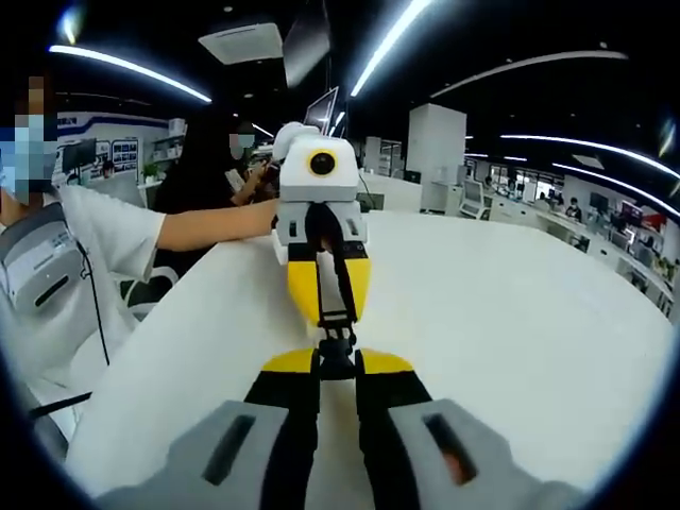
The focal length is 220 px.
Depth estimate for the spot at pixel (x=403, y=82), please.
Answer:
3.272 m
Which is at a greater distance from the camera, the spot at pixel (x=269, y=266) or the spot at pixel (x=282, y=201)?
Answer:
The spot at pixel (x=269, y=266)
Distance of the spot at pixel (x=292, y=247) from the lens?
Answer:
0.171 m
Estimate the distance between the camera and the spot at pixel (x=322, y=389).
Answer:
0.118 m
